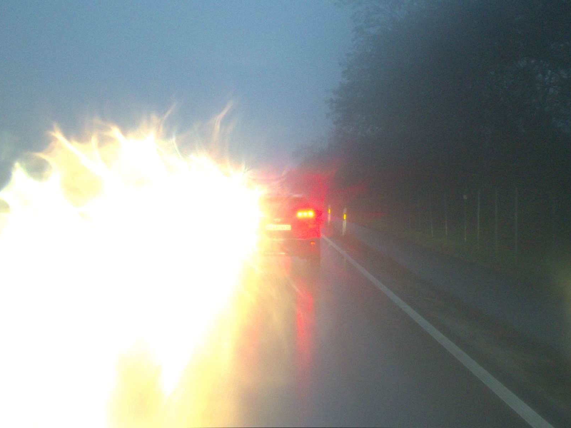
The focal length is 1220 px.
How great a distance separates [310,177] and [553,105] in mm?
14195

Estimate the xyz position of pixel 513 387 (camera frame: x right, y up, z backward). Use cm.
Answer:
(174, -132, -936)

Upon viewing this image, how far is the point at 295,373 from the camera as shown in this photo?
23757mm

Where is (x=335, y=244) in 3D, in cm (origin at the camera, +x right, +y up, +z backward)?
(98, -60, -2400)

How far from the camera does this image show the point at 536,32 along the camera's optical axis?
26899 millimetres

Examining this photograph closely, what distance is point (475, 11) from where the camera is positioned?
3079 centimetres

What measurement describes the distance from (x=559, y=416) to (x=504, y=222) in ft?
96.8

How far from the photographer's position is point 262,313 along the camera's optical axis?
23828 millimetres

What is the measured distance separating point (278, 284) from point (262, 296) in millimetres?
413

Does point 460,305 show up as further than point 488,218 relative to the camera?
No

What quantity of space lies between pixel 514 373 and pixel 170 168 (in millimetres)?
27992

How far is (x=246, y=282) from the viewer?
2384 cm

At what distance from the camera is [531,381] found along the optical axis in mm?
10793

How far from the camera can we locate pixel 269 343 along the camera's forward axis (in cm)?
2387

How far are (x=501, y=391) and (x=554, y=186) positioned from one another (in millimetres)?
28407

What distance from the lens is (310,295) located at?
23.9m

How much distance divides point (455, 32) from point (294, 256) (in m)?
9.50

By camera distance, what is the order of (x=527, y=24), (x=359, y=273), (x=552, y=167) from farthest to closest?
(x=552, y=167)
(x=527, y=24)
(x=359, y=273)

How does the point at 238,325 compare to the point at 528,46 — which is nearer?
the point at 238,325

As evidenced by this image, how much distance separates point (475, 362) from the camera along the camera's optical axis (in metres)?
11.3

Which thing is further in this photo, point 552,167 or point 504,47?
point 552,167

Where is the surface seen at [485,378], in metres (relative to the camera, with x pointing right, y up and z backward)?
(1.74, -1.42, -10.61)

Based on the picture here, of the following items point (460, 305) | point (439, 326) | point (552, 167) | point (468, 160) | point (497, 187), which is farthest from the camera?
point (468, 160)
